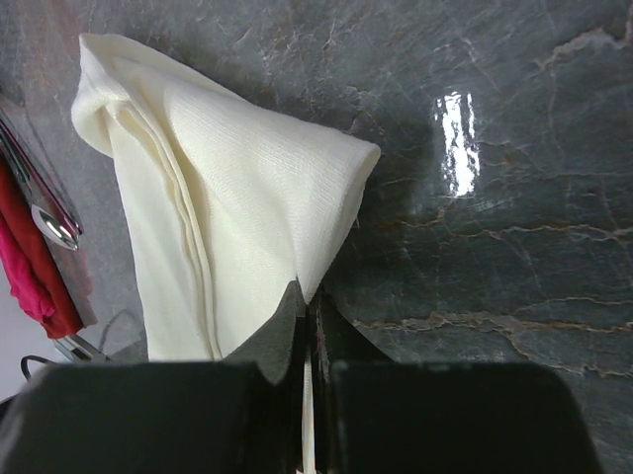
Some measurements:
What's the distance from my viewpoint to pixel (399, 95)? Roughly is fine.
about 0.11 m
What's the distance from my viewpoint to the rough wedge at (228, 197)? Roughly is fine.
about 0.16 m
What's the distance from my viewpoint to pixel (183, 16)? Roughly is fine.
about 0.16 m
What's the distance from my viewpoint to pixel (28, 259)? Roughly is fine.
about 0.49 m
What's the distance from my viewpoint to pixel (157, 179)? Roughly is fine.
about 0.20 m
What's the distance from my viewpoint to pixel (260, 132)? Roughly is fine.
about 0.13 m
